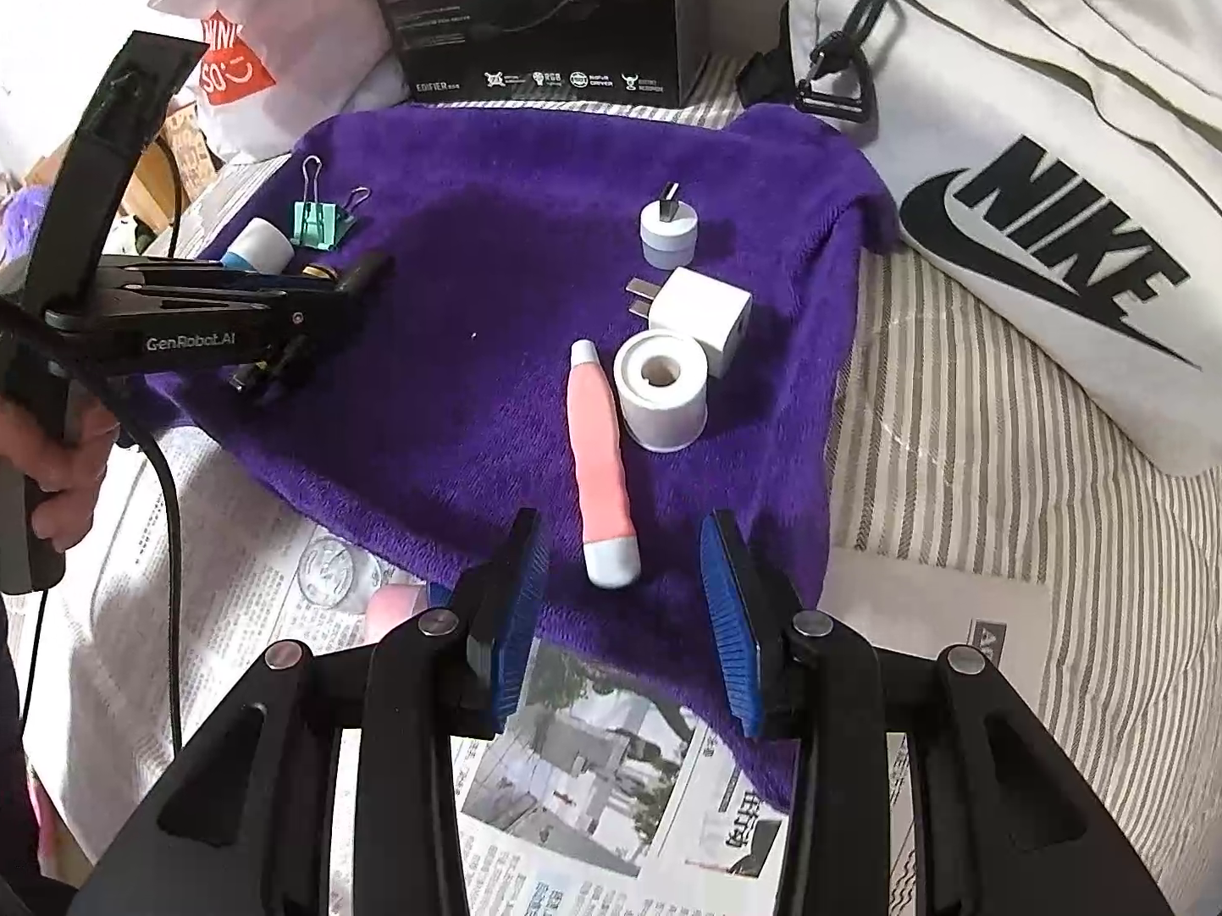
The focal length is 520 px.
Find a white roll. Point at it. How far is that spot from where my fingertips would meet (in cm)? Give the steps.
Where the fingertips would meet: at (629, 534), depth ≈ 12.9 cm
White roll: at (658, 367), depth ≈ 16.4 cm
Forward = object depth − fingertip depth = 16.4 − 12.9 = 3.5 cm
Right of the fingertips ≈ 0.9 cm
Down from the fingertips ≈ -4.4 cm
Distance = √(forward² + right² + down²) = √(3.5² + 0.9² + (-4.4)²) = 5.7 cm
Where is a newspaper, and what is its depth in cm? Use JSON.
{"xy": [606, 802], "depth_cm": 12.3}
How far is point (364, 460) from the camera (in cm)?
18.6
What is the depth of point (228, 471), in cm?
19.4
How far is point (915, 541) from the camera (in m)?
0.153
